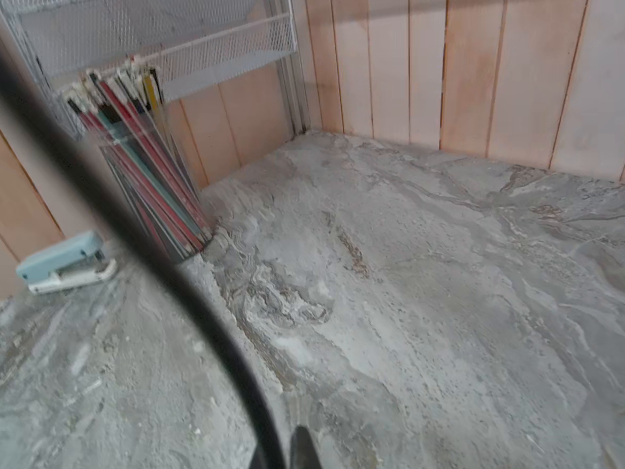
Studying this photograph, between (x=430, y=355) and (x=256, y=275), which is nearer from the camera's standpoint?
(x=430, y=355)

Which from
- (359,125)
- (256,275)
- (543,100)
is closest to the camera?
(256,275)

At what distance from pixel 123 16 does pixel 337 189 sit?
306 mm

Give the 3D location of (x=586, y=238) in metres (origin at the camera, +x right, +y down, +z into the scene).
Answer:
(0.220, 0.004, 0.313)

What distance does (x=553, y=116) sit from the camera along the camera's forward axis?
16.56 inches

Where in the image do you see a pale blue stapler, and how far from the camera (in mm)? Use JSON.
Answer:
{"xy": [65, 263], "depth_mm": 371}

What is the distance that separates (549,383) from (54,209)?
0.592 m

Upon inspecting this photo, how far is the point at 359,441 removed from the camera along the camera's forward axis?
0.689ft

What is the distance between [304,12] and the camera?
0.608m

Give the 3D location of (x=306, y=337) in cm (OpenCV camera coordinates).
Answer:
(-0.6, 7.6, 27.8)

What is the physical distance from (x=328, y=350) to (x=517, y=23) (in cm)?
38.4

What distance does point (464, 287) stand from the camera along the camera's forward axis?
0.292 meters

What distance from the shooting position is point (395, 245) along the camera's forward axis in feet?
1.146

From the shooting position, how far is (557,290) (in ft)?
0.903

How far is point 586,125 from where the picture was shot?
40.2 centimetres

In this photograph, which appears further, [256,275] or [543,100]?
[543,100]

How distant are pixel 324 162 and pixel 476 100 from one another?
0.673 feet

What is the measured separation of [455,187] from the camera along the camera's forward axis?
411 millimetres
